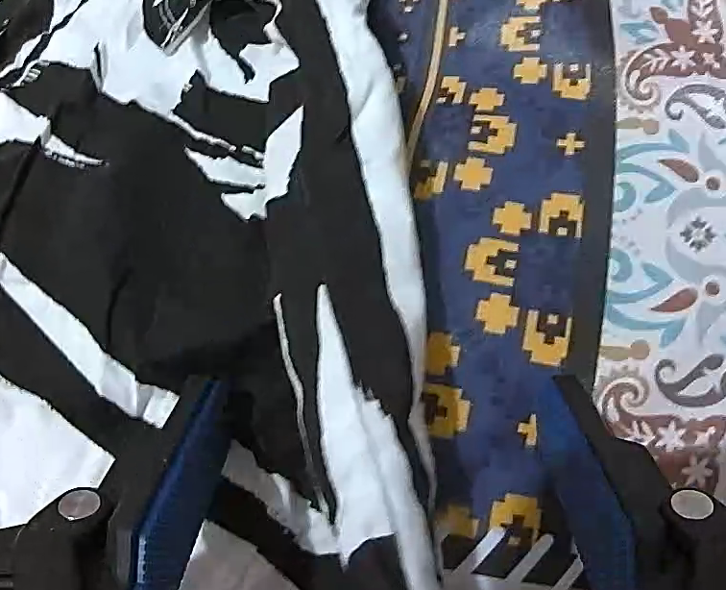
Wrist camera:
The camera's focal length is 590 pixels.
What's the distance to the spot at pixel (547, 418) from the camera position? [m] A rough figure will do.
0.11 m

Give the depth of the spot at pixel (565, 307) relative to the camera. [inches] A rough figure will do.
5 in

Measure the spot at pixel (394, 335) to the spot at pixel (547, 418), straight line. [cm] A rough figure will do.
3 cm

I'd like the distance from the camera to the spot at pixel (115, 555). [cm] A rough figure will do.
7 cm

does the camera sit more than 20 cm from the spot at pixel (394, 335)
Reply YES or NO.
NO

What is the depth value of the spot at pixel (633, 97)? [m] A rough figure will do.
0.14 m

